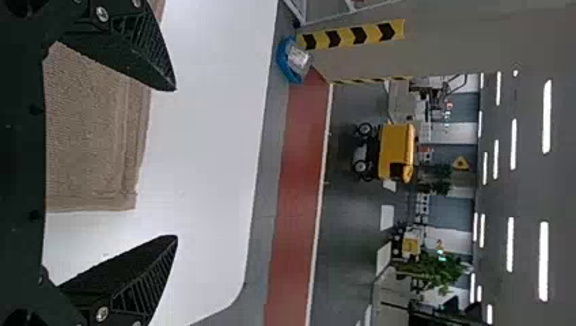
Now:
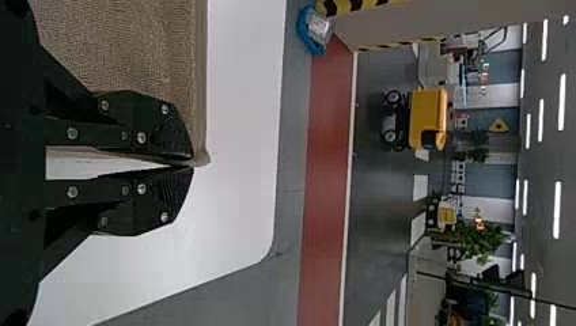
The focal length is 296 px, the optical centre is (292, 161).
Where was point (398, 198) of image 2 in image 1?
[366, 228]
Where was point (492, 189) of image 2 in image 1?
[453, 221]
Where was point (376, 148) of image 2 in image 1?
[347, 178]
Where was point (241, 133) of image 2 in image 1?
[218, 171]
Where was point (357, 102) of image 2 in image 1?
[331, 132]
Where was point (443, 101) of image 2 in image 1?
[411, 135]
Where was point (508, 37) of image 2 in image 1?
[468, 81]
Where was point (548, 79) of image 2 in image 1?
[501, 122]
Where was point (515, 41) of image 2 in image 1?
[474, 85]
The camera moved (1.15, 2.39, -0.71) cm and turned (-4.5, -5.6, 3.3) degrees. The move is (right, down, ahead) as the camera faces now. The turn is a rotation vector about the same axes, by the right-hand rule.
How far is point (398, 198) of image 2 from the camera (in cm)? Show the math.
Match in image 1: (366, 228)
Lens distortion: small
Without the rotation = (366, 228) rotated by (4.5, 5.6, -3.3) degrees = (399, 200)
Shift in y = 200 − 198 = 2 px, too small to triangulate
Depth by eye ≈ 502.2 cm
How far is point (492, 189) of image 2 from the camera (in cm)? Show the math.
Match in image 1: (453, 221)
Lens distortion: small
Without the rotation = (453, 221) rotated by (4.5, 5.6, -3.3) degrees = (493, 189)
Shift in x = 493 − 492 = 1 px, too small to triangulate
Depth by eye ≈ 1300.4 cm
